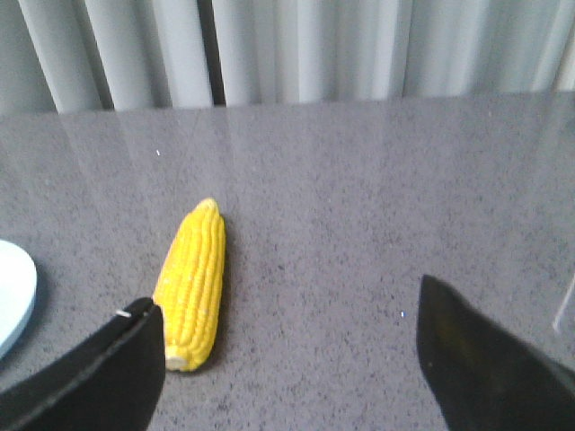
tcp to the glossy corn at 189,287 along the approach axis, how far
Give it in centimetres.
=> That'd be 18.5 centimetres.
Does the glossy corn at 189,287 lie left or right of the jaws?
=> From what I can see, left.
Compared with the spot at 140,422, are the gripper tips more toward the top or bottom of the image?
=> The gripper tips are closer to the top edge than the spot at 140,422.
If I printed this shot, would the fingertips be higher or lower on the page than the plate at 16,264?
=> The fingertips are lower in the shot.
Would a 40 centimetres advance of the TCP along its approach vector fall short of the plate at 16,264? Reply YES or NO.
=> NO.
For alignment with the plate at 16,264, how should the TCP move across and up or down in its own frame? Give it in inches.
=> The alignment correction needed for the plate at 16,264 in the gripper's frame is 9.5 inches to the left and 4.6 inches down.
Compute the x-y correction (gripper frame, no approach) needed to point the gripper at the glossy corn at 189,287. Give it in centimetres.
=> It's 7.5 centimetres to the left and 10.0 centimetres down.
